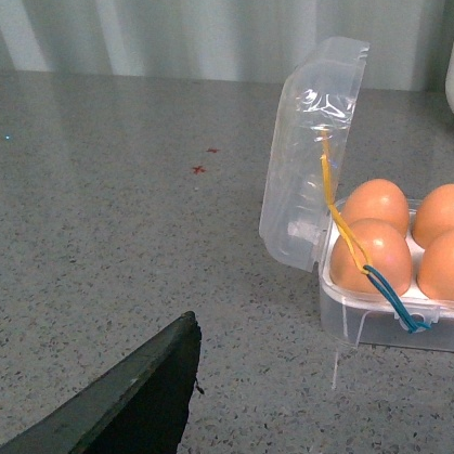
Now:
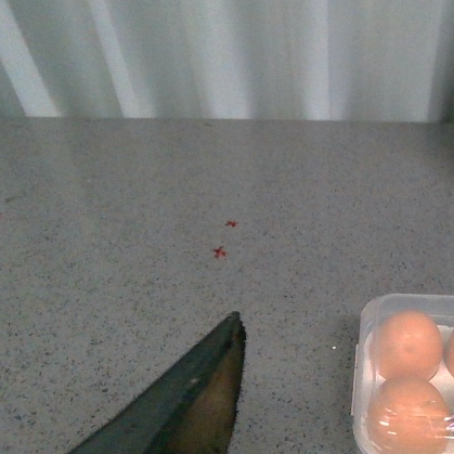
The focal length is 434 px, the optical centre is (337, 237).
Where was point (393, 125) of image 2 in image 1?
[378, 90]
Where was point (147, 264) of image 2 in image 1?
[126, 176]
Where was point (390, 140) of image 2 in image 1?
[374, 100]
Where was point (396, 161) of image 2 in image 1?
[378, 115]
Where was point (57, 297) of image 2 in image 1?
[33, 195]
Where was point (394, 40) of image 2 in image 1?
[380, 4]
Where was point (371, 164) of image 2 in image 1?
[353, 115]
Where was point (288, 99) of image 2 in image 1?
[276, 60]
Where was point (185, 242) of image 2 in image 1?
[166, 162]
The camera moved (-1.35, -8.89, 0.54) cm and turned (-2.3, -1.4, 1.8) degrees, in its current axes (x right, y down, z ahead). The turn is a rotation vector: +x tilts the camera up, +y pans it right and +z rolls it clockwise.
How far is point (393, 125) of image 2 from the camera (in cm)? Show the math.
Same point in image 1: (378, 90)
Lens distortion: small
Corrected for the turn = (378, 90) rotated by (2.3, 1.4, -1.8) degrees = (384, 68)
Disparity in y = 68 - 125 = -57 px
Pixels from centre = 68 - 237 = -169 px
Depth = (focal length * move down - pixels from centre * move ahead) / disparity = (434 * (-8.89) - (-169) * 0.54) / (-57) = (-3858.26 - (-91.26)) / (-57) = -3767 / (-57) = 66.1 cm
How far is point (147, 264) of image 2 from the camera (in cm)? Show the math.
Same point in image 1: (126, 176)
Lens distortion: small
Corrected for the turn = (126, 176) rotated by (2.3, 1.4, -1.8) degrees = (136, 165)
Disparity in y = 165 - 264 = -99 px
Pixels from centre = 165 - 237 = -72 px
Depth = (focal length * move down - pixels from centre * move ahead) / disparity = (434 * (-8.89) - (-72) * 0.54) / (-99) = (-3858.26 - (-38.88)) / (-99) = -3819.38 / (-99) = 38.6 cm
